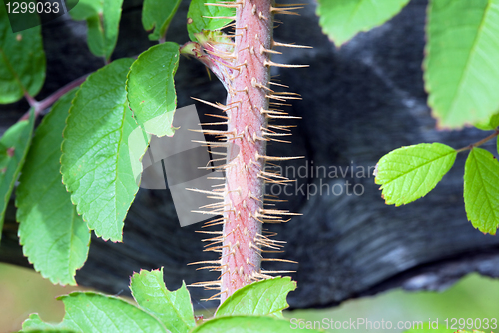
What's the physical length of the small green leaflet at (50, 204)? In cm, please. Leave out the unit.
3.8
